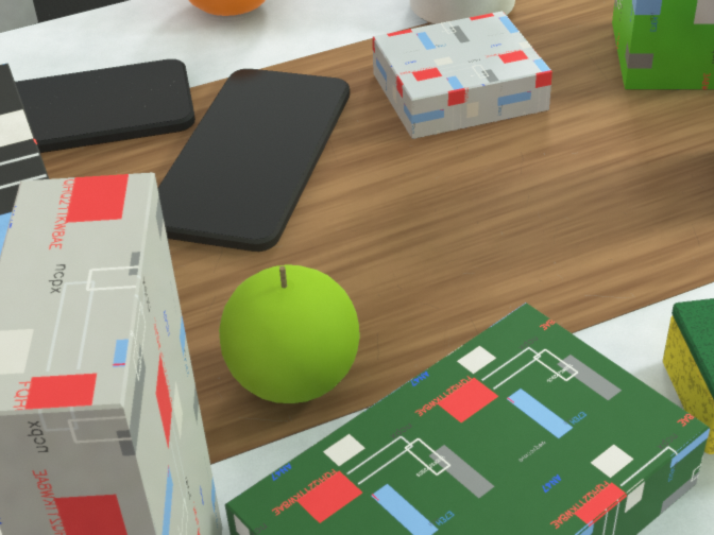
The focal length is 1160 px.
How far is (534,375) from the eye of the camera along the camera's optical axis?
46.8cm

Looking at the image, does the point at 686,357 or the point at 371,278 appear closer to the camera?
the point at 686,357

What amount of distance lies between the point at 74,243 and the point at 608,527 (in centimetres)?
22.5

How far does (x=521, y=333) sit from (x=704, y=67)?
265mm

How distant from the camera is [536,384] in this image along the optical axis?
1.524 ft

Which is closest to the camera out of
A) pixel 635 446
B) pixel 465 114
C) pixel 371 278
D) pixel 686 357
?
pixel 635 446

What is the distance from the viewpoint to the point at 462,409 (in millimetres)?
456

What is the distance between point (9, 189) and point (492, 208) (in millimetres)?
248

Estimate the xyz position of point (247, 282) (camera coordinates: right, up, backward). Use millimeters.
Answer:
(-47, -7, -493)

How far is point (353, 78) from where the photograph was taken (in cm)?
70.5

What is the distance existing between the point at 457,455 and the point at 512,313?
3.20 inches

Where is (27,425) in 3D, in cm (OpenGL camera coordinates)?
(-7.9, -3.8, -27.7)

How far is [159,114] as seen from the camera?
0.67m

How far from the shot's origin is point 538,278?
563 millimetres

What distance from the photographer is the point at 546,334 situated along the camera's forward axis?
0.48 m

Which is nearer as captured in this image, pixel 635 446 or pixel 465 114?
pixel 635 446

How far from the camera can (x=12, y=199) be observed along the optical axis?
18.87 inches
